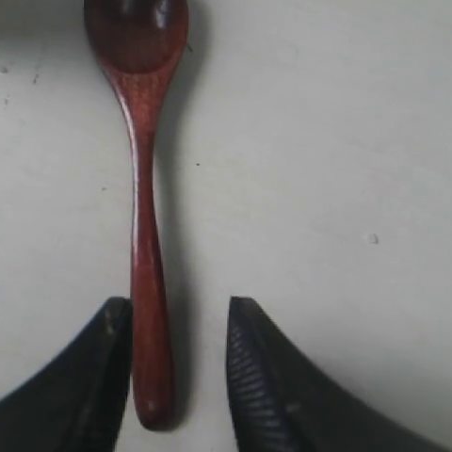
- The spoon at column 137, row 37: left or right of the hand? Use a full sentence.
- From the hand's current position, the spoon at column 137, row 37 is to the left.
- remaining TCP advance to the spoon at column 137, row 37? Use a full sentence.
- The gripper's remaining advance to be level with the spoon at column 137, row 37 is 3.5 in.
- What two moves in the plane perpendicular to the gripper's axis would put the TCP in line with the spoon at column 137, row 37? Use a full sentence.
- To center the spoon at column 137, row 37 on the tool axis, the gripper moves 0.7 in to the left and 2.8 in up.
